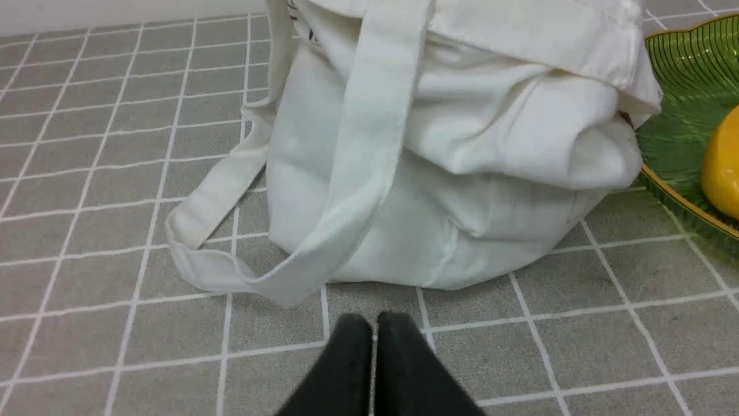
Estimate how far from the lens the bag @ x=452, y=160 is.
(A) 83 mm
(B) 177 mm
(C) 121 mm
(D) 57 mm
(B) 177 mm
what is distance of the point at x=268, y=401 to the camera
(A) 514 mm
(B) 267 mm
(B) 267 mm
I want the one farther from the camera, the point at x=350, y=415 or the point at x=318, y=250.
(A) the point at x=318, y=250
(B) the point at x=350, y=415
(A) the point at x=318, y=250
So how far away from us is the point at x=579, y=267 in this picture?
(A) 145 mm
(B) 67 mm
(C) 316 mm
(C) 316 mm
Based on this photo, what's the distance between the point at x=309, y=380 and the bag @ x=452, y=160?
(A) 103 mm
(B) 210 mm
(A) 103 mm
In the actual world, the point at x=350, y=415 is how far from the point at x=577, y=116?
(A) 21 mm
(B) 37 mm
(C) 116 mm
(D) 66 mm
(C) 116 mm
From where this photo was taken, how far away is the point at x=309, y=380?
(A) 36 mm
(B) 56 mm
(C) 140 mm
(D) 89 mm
(D) 89 mm
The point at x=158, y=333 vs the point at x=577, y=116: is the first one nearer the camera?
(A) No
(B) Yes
(A) No
